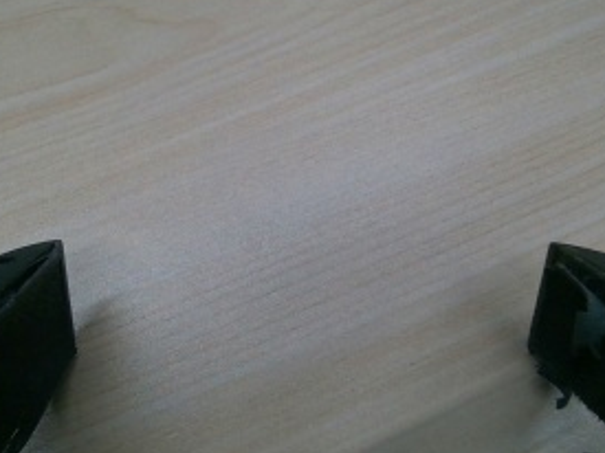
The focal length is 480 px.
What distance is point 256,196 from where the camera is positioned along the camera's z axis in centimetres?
11.5

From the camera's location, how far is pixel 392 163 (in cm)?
12.2

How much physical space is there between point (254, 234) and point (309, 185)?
0.061 ft

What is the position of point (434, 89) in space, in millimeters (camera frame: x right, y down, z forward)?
(35, -37, 133)

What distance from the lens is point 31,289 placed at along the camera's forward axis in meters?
0.071

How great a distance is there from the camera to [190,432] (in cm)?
9.1

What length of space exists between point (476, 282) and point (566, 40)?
8.2 cm

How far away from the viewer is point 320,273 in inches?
4.24

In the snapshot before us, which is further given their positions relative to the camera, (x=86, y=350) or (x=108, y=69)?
(x=108, y=69)

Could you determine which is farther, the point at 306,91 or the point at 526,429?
the point at 306,91

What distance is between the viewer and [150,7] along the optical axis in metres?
0.142

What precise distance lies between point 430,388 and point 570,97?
0.289 ft

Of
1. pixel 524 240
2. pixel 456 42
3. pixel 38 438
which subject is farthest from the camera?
pixel 456 42

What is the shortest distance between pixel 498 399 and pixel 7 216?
116 mm

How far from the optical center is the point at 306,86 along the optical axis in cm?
13.1

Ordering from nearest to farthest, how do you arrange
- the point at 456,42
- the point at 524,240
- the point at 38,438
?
the point at 38,438 → the point at 524,240 → the point at 456,42

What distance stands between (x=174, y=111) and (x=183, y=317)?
5.7cm

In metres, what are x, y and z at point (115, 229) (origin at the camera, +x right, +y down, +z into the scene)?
(-0.044, 0.001, 0.109)

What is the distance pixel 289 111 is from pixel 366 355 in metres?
0.066

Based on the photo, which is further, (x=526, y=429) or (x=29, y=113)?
(x=29, y=113)

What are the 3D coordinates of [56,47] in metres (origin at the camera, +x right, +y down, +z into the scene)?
(-0.072, -0.052, 0.133)

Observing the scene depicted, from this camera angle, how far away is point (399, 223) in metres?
0.115

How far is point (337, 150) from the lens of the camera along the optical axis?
12.3cm
